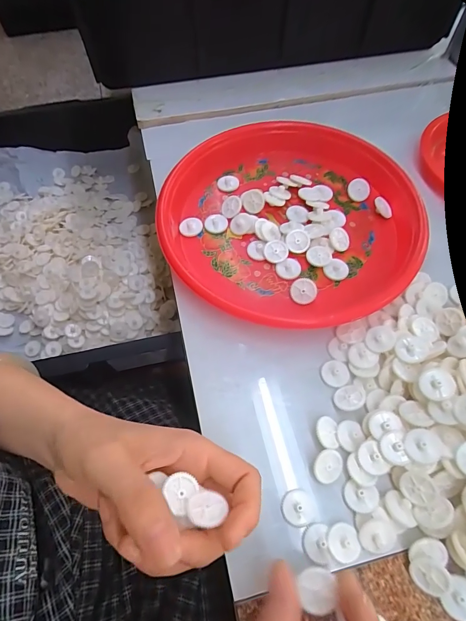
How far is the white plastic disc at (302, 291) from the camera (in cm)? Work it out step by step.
Edges: (289, 291), (317, 291)
True size ~ 2.3 cm
Size in the image = 317 - 289 = 28 px
Focal length ~ 360 px
Distance from the camera = focal length * true size / size in the image = 360 * 2.3 / 28 = 29.6 cm
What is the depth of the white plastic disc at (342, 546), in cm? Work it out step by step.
Edges: (344, 522), (344, 565)
True size ~ 2.7 cm
Size in the image = 565 - 522 = 43 px
Distance from the camera = focal length * true size / size in the image = 360 * 2.7 / 43 = 22.6 cm
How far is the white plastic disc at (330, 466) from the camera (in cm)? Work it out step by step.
Edges: (327, 449), (327, 484)
True size ~ 2.4 cm
Size in the image = 484 - 449 = 35 px
Distance from the camera = focal length * true size / size in the image = 360 * 2.4 / 35 = 24.7 cm
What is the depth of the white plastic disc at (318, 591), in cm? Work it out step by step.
Edges: (316, 567), (316, 616)
True size ~ 2.6 cm
Size in the image = 616 - 567 = 49 px
Distance from the camera = focal length * true size / size in the image = 360 * 2.6 / 49 = 19.1 cm
